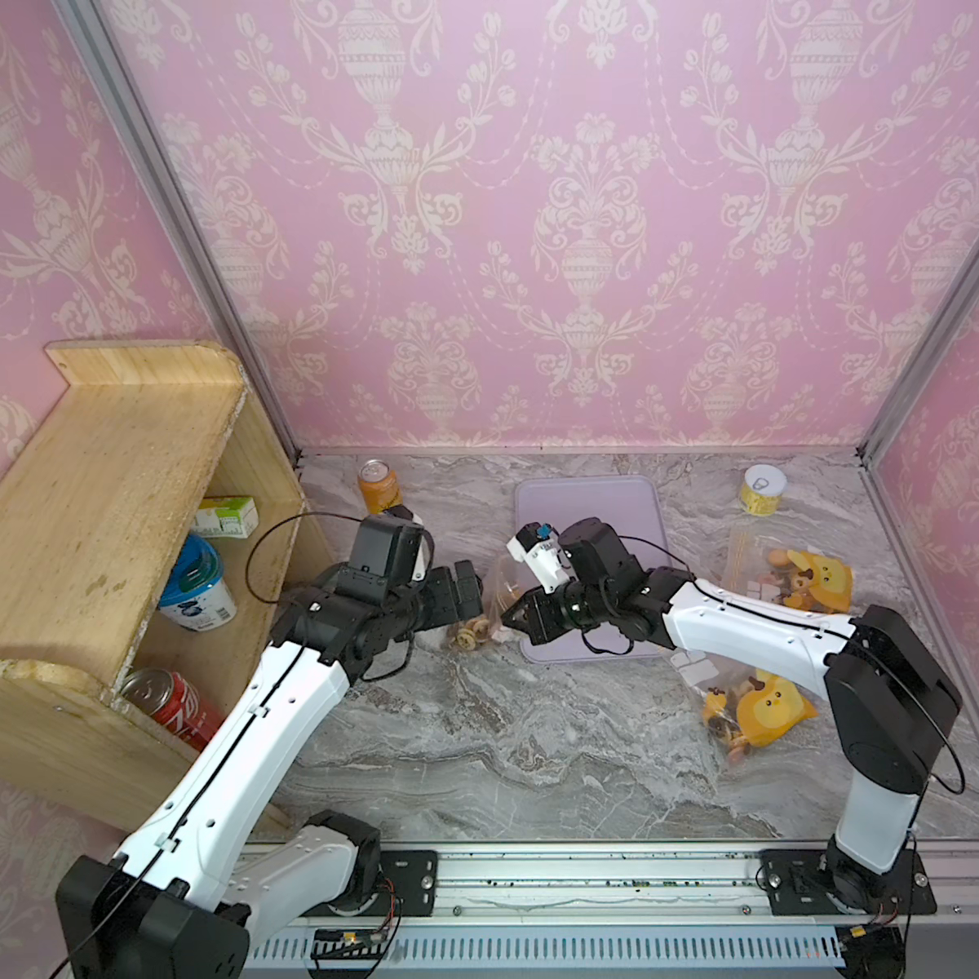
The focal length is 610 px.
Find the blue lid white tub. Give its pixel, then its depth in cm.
(195, 598), 68.3 cm
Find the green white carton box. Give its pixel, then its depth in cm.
(216, 516), 79.3 cm
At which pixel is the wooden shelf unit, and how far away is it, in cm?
(152, 519), 58.2 cm
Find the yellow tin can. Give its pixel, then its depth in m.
(762, 488), 1.094 m
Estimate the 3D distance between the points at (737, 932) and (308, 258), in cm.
111.1
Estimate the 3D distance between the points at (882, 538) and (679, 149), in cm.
74.1
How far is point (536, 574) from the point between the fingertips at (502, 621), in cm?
10.7
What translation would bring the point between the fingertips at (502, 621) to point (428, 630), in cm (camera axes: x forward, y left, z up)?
-14.5, 7.2, 1.7
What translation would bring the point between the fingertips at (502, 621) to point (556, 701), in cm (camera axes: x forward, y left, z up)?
7.5, -7.6, -13.4
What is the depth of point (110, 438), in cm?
65.2
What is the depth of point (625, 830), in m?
0.80
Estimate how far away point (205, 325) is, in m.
0.99
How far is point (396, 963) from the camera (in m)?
0.71
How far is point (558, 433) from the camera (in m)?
1.24
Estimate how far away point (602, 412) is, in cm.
118.3
